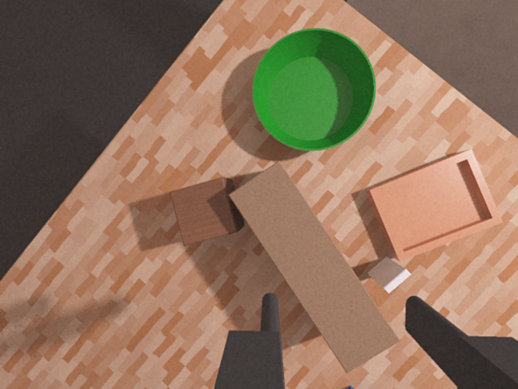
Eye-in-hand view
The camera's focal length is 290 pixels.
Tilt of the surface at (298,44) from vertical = 26°
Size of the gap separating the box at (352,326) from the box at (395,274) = 1.5 centimeters
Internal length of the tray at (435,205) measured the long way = 9.5 centimeters
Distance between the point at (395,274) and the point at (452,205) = 10.5 centimeters
